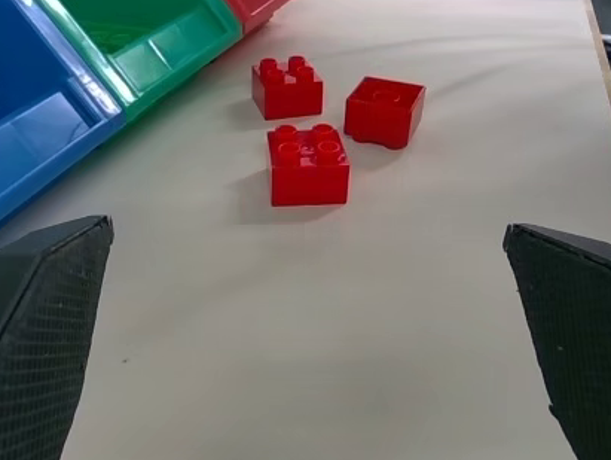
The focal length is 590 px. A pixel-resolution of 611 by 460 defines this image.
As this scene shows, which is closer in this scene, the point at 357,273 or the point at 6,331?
the point at 6,331

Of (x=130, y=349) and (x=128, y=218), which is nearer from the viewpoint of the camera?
(x=130, y=349)

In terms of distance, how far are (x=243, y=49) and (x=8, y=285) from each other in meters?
0.35

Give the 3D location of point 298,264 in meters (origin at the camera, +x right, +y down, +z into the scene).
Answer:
(-0.003, 0.012, 0.217)

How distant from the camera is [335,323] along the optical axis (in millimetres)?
193

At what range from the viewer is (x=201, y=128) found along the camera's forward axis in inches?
11.80

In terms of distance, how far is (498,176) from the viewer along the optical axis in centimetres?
26.8

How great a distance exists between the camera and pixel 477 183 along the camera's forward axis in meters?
0.26

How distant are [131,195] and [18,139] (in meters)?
0.06

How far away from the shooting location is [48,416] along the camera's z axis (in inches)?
2.80

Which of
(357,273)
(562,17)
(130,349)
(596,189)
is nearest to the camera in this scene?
(130,349)

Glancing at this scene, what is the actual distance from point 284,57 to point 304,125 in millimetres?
98

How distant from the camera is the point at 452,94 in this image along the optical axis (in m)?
0.34

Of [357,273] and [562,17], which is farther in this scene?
[562,17]

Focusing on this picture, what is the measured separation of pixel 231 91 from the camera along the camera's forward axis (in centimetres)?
33.8

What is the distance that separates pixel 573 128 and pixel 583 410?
0.844 feet

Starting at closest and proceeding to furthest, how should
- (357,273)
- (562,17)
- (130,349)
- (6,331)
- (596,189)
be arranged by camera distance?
(6,331) → (130,349) → (357,273) → (596,189) → (562,17)

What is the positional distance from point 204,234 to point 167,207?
2.5 centimetres

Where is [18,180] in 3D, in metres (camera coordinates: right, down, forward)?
(-0.100, -0.017, 0.198)

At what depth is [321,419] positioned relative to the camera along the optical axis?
0.532 feet

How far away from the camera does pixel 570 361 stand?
85 mm

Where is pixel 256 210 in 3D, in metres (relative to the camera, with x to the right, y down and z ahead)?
(-0.021, -0.008, 0.243)

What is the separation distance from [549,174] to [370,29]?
20.8cm
